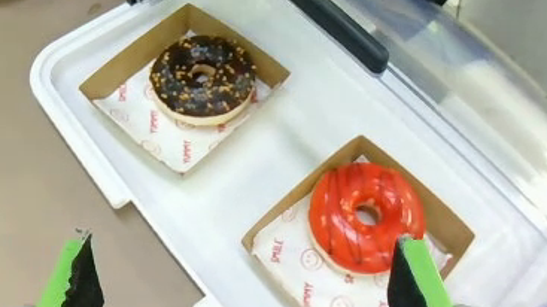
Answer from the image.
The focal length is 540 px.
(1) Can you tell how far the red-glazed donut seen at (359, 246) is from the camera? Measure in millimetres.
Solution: Depth: 386 mm.
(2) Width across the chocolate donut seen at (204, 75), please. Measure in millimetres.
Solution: Approximately 91 mm.
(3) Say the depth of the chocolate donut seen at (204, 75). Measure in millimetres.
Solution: Around 479 mm.
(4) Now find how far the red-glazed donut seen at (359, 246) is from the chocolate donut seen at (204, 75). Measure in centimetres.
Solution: roughly 20.2 cm
